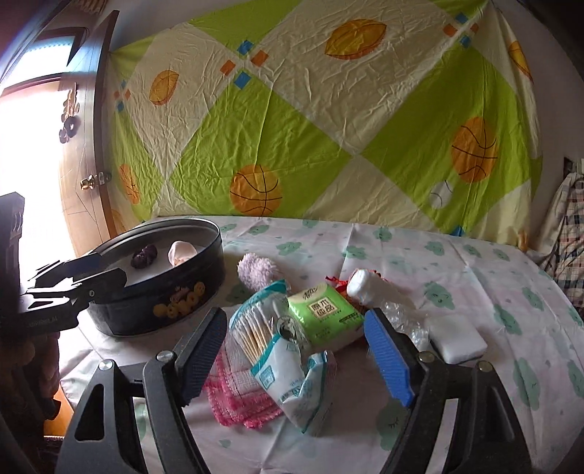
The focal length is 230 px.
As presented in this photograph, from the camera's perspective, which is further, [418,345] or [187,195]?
[187,195]

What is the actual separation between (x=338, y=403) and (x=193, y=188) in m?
0.636

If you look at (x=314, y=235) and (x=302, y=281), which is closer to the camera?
(x=302, y=281)

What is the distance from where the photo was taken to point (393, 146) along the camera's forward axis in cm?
41.6

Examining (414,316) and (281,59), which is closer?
(414,316)

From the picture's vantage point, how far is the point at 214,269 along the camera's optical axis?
295mm

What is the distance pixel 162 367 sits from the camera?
2.41 inches

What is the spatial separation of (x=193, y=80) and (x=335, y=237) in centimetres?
57.4

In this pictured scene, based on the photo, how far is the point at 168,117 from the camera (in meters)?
0.506

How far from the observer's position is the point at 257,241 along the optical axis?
463 millimetres

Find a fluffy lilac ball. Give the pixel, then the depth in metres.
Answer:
[256, 271], 0.229 metres

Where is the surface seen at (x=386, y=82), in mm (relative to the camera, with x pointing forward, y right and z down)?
(344, 193, -355)

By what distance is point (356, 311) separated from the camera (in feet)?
0.615

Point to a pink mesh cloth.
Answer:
[234, 394]

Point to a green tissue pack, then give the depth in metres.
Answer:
(323,314), 0.188 metres

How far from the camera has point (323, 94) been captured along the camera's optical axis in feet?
1.292

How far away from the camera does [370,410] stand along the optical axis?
137 millimetres

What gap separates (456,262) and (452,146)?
26.3cm

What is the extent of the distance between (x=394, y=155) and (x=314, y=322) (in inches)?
16.51

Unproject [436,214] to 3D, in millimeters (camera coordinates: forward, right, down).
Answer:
(448, 334, -87)

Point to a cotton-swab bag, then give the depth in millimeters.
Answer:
(270, 350), 145 millimeters

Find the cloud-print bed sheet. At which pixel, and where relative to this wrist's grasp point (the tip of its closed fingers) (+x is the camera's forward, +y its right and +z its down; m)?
[475,277], offset (0.156, 0.302, 0.007)
